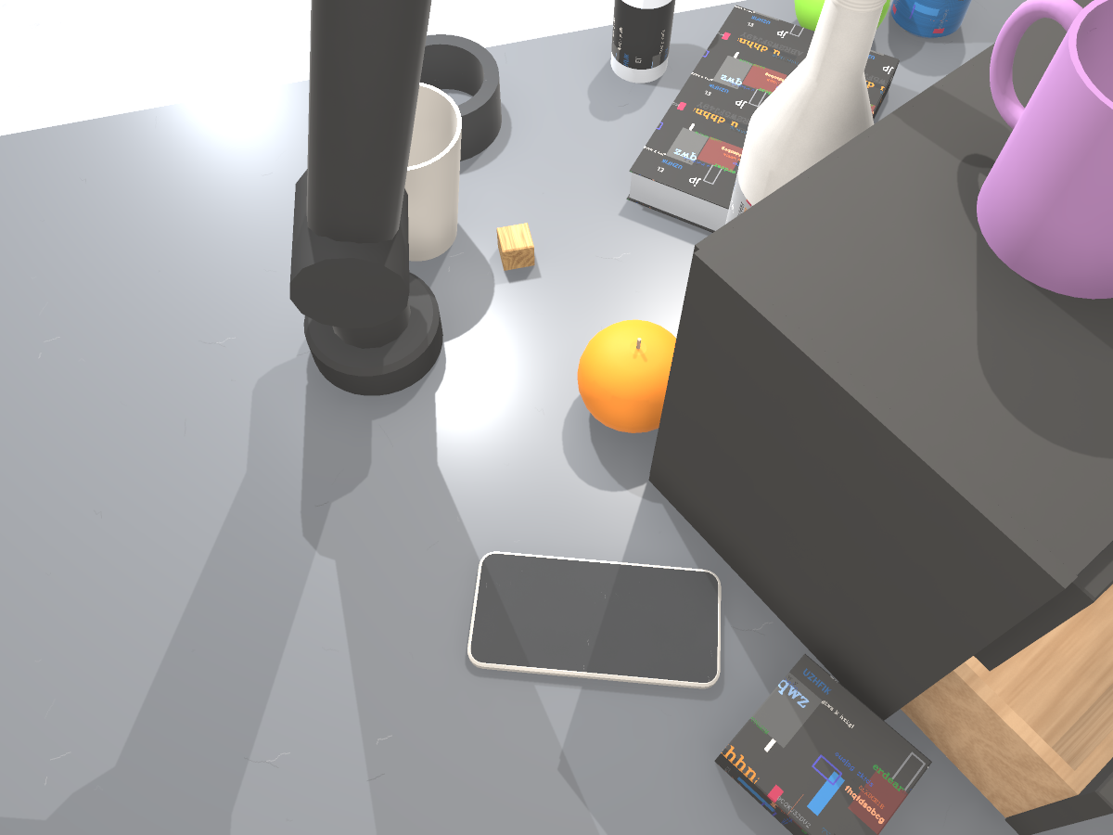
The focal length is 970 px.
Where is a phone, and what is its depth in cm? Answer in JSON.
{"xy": [596, 620], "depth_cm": 61.6}
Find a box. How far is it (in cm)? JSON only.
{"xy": [823, 758], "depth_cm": 55.7}
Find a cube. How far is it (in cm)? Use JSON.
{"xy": [516, 246], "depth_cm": 74.1}
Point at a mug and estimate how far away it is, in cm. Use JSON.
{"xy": [1055, 155], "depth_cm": 40.2}
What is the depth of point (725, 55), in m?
0.831
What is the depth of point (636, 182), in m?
0.777
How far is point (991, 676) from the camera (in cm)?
59.7
